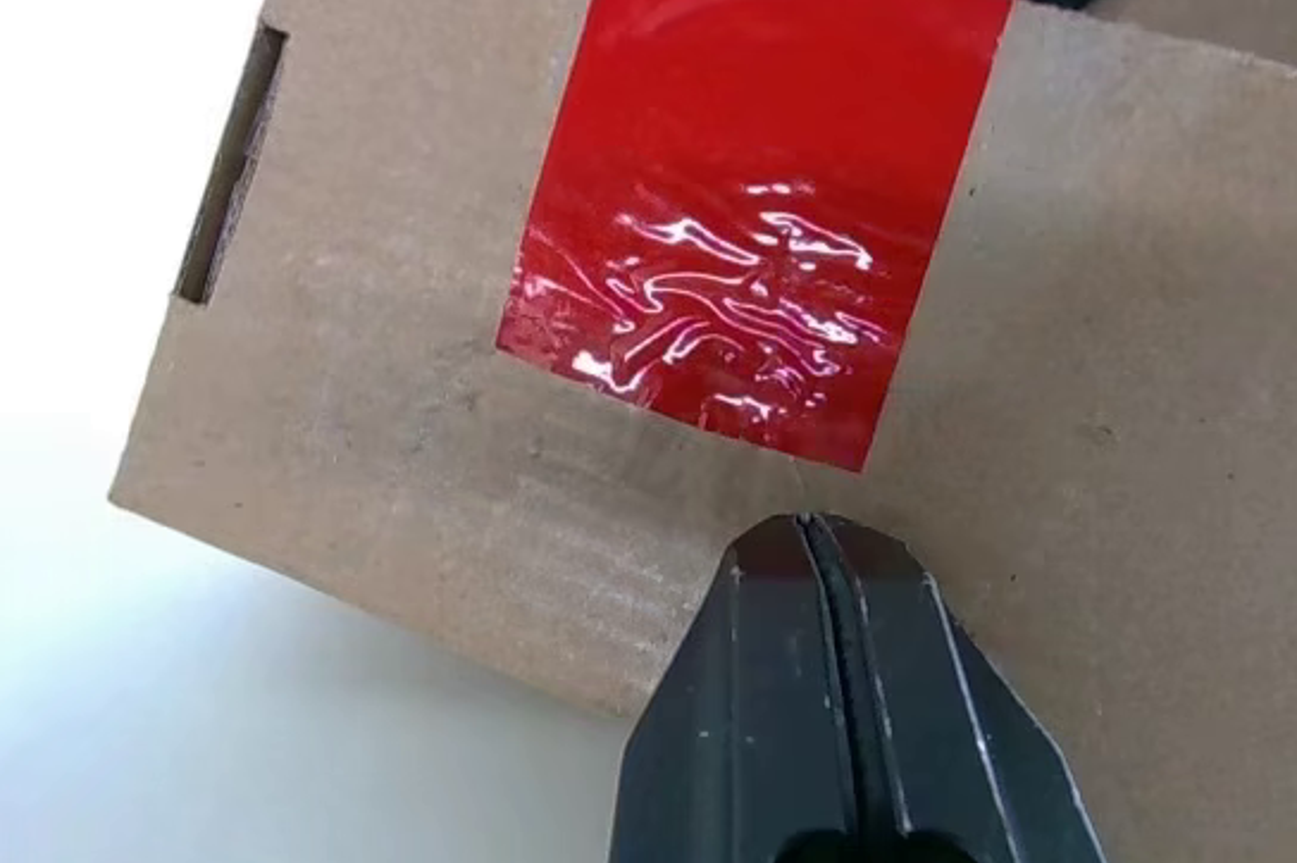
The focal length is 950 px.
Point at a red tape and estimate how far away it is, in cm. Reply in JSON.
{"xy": [752, 179], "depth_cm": 9.9}
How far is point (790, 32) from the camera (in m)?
0.10
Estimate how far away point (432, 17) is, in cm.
10.0
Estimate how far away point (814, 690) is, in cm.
6.5
